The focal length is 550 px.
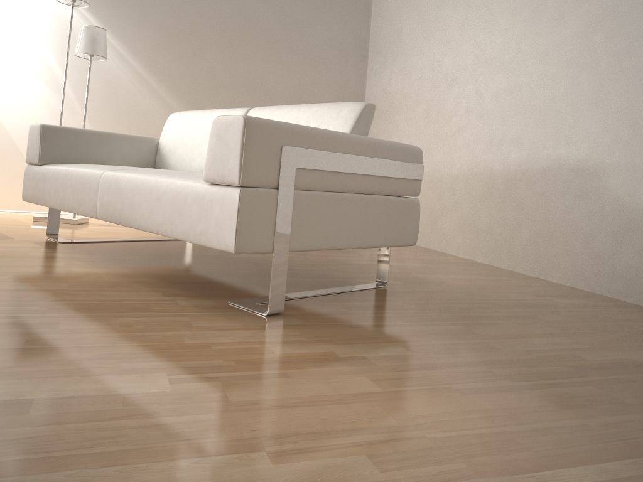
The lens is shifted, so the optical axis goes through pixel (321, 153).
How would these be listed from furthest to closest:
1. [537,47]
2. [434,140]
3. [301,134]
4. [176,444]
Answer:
[434,140] > [537,47] > [301,134] > [176,444]

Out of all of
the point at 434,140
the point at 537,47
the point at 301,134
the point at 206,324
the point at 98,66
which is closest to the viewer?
the point at 206,324

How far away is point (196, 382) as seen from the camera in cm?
107

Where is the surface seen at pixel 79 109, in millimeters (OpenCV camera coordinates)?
(-1841, -331, 4183)

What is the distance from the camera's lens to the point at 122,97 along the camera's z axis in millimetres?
4294

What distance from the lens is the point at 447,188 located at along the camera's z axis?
3.67 metres

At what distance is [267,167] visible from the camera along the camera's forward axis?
5.23 ft

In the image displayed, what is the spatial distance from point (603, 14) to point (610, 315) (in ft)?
4.61

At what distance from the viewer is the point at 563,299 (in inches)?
89.4

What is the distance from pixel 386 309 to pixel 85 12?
3.51m

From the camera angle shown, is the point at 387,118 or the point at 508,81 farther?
the point at 387,118

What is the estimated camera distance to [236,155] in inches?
60.8

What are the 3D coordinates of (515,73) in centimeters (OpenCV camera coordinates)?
(111, -45, 314)

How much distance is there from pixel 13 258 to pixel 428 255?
2274mm

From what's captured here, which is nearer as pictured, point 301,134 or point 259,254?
point 301,134

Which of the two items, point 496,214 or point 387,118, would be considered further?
point 387,118

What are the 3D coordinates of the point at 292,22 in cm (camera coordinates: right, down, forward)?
(-25, -114, 480)

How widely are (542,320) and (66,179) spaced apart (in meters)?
1.96

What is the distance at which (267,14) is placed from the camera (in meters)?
4.72

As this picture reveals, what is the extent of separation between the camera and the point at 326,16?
491cm

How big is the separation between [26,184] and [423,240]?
8.26 ft

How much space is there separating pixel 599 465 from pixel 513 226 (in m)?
2.27

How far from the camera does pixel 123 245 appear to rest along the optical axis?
2809 millimetres
